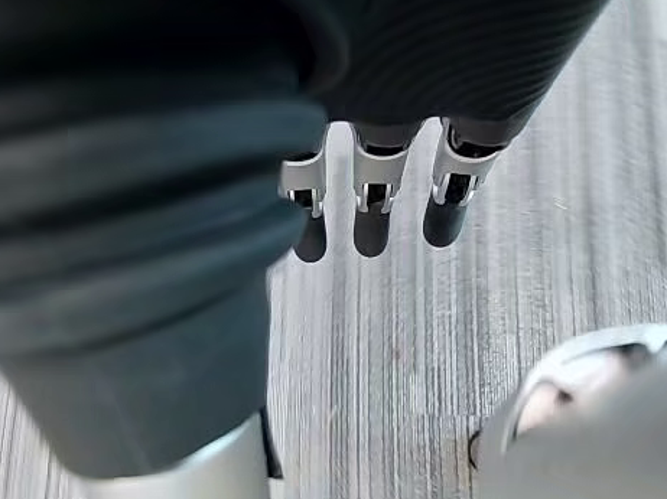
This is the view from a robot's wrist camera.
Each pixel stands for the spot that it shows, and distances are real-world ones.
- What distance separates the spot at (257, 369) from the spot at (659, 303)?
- The direct distance between the spot at (257, 369) and the spot at (659, 303) works out to 53.0 centimeters.
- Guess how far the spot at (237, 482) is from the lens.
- The spot at (237, 482) has a depth from the camera of 6.2 centimeters.
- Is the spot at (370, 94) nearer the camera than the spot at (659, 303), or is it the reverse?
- Measured from the camera, the closer of the spot at (370, 94) and the spot at (659, 303) is the spot at (370, 94).
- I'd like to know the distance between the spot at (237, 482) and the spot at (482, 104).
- The distance separating the spot at (237, 482) and the spot at (482, 104) is roughly 8.3 centimeters.
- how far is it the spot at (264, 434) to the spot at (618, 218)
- The segment joining the spot at (264, 434) and the spot at (618, 218) has a length of 52.8 centimeters.
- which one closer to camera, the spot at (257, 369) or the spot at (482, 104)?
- In this photo, of the spot at (257, 369) and the spot at (482, 104), the one closer to the camera is the spot at (257, 369).
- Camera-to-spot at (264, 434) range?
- The range from the camera to the spot at (264, 434) is 8.0 centimeters.
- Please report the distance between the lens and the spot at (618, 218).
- Seen from the camera, the spot at (618, 218) lies at a depth of 48.8 centimeters.
